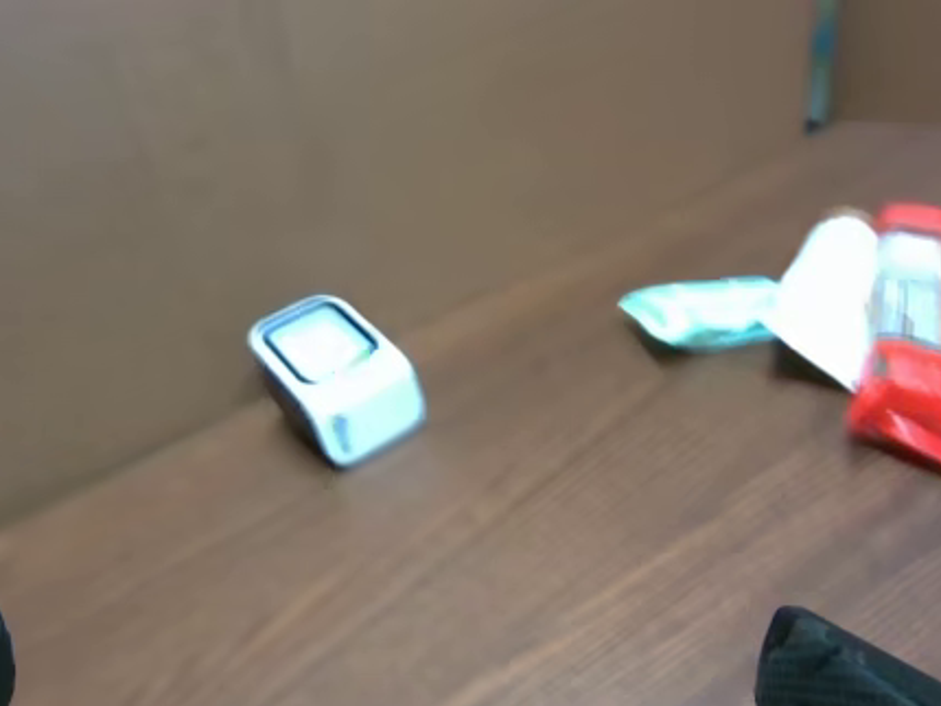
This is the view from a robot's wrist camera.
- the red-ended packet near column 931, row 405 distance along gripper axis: 27.9cm.
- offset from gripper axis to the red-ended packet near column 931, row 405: 31.0cm right, then 10.5cm down.
